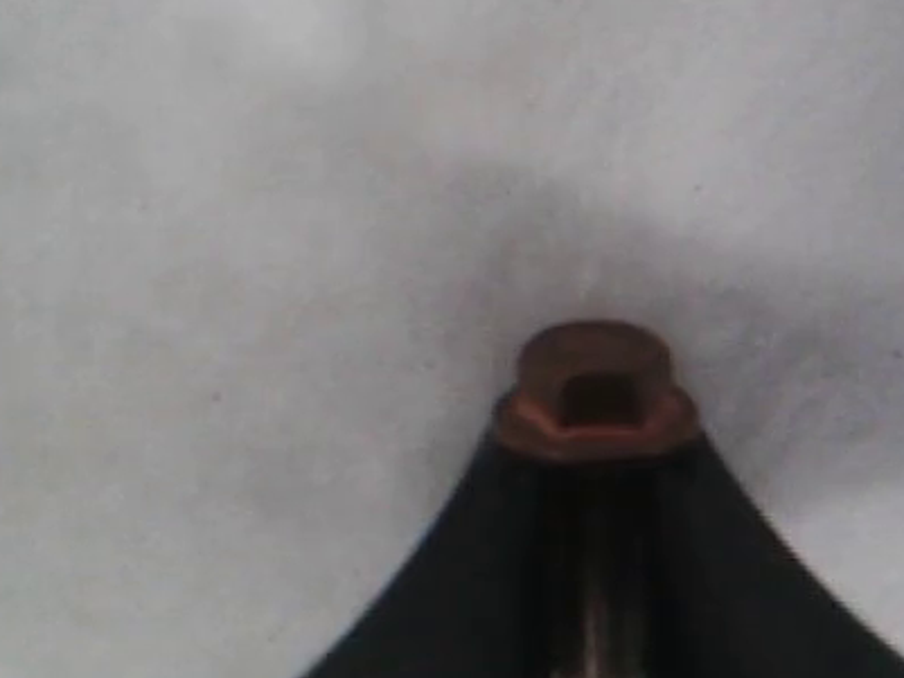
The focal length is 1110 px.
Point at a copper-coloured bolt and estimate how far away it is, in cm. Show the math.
Position in the image: (596, 397)
Endpoints: (503, 399), (673, 384)
Size in the image = √((673 − 503)² + (399 − 384)²) = 171 px
True size ≈ 1.8 cm
Distance from the camera = focal length × true size / size in the image = 1110 × 1.8 / 171 = 11.7 cm
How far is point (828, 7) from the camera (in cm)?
11.8
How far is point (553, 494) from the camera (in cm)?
10.2
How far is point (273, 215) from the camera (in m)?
0.12
